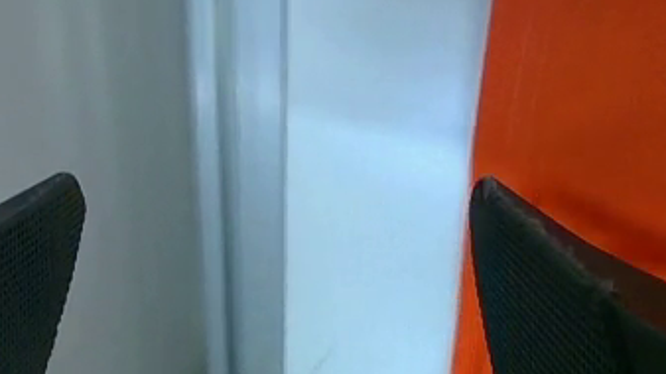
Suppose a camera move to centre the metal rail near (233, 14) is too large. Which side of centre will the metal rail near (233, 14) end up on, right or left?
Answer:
right
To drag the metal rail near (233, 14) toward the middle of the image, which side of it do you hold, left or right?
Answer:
right
